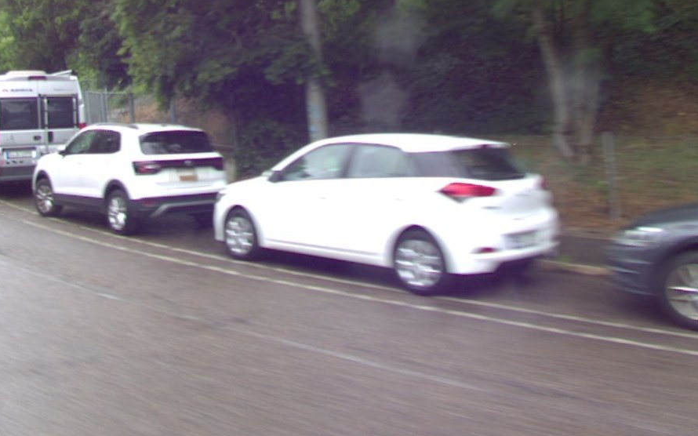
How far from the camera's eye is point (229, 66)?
13379 mm

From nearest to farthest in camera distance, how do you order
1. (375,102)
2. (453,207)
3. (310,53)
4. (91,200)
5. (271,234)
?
(453,207) → (271,234) → (91,200) → (310,53) → (375,102)

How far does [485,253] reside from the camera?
7.24 metres

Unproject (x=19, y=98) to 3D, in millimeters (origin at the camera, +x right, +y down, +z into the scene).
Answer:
(-6669, -2313, 14997)

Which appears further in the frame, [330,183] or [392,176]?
[330,183]

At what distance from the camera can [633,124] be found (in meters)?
15.6

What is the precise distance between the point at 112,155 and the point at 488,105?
9.37 m

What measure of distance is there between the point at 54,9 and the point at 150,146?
2302 centimetres

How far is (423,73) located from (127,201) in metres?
11.0

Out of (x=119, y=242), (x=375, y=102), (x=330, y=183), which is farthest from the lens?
(x=375, y=102)

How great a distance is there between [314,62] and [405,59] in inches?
329

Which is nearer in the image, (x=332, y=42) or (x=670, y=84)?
(x=332, y=42)

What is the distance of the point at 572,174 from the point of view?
1131cm

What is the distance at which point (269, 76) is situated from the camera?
14180 millimetres

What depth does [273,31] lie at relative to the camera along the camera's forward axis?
1420 cm

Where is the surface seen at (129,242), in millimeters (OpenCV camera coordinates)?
(-2997, 346, 10444)

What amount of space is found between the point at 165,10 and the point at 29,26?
71.1 ft

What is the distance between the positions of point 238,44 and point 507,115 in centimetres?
601

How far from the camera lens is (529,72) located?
18917 millimetres

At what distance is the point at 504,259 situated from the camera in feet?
24.2

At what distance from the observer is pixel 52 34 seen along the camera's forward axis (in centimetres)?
3340

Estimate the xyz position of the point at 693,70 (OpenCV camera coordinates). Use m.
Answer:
(7.19, -3.09, 17.48)
